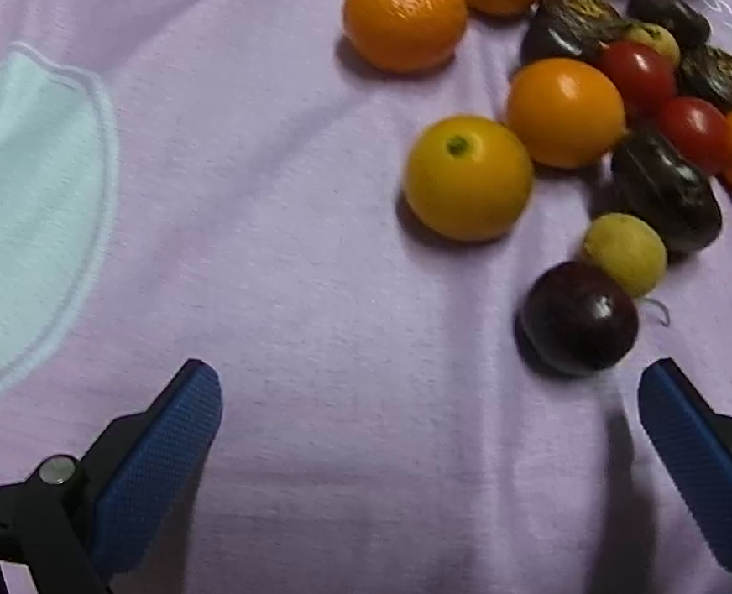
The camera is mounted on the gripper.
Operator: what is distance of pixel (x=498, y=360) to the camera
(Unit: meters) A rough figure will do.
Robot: 0.13 m
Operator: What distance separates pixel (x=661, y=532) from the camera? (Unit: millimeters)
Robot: 109 mm
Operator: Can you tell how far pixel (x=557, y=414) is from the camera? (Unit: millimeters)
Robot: 124 mm
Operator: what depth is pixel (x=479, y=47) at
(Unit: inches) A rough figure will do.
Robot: 7 in
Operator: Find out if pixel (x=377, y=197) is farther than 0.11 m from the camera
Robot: yes
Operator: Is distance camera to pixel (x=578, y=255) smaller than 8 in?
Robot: yes
